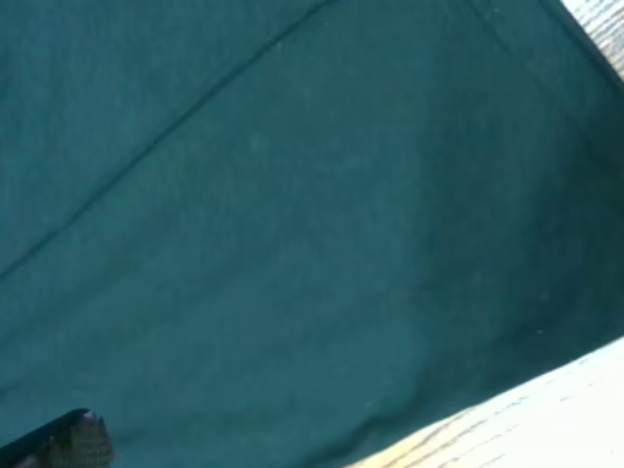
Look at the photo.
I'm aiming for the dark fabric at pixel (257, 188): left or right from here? left
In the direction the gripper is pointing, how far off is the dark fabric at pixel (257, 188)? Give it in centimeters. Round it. 17 centimeters
